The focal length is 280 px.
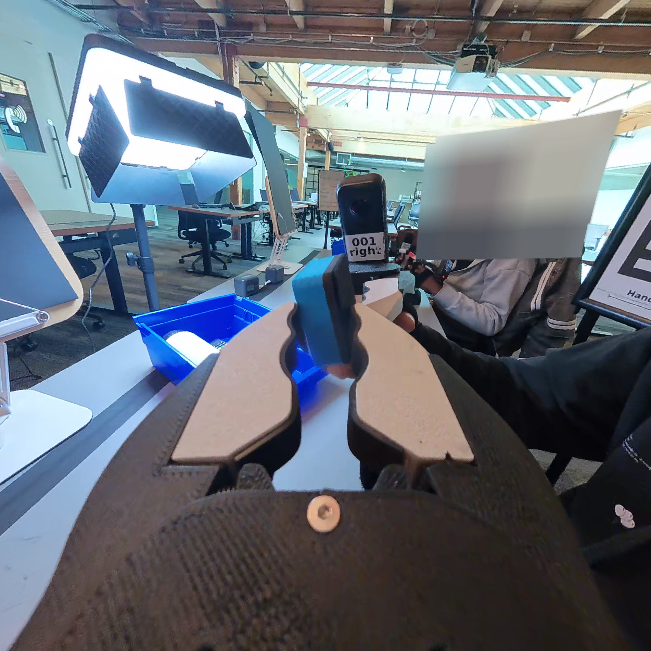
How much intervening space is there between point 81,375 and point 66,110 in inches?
228.35

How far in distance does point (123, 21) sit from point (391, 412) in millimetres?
7085

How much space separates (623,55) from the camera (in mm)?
3563

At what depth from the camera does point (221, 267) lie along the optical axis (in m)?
3.809

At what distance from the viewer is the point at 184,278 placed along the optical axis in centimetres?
323.7

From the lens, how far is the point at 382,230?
0.881ft

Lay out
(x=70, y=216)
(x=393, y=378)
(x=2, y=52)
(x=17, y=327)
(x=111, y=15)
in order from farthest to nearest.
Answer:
(x=111, y=15) → (x=2, y=52) → (x=70, y=216) → (x=17, y=327) → (x=393, y=378)

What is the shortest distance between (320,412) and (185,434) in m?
0.415

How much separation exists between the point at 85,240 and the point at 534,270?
224.3 cm

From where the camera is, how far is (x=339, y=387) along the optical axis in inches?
20.76

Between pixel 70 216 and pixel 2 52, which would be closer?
pixel 70 216

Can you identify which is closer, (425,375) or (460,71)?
(425,375)

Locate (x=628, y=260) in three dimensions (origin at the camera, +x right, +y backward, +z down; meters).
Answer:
(0.629, -0.567, -0.134)

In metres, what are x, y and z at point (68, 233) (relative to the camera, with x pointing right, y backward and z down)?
(-1.360, -1.471, -0.489)

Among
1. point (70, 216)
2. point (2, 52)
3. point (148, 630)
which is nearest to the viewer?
point (148, 630)

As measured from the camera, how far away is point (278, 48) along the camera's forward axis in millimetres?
4251

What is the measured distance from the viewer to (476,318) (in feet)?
3.319

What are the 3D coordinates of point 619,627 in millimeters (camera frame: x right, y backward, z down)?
(241, -225, 247)

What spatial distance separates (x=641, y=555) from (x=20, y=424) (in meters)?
0.714

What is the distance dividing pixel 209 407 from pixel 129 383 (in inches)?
20.54

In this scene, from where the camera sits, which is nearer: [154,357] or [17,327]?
[17,327]

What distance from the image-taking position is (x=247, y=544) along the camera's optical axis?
0.151 feet

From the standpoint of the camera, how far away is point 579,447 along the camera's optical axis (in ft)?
1.163
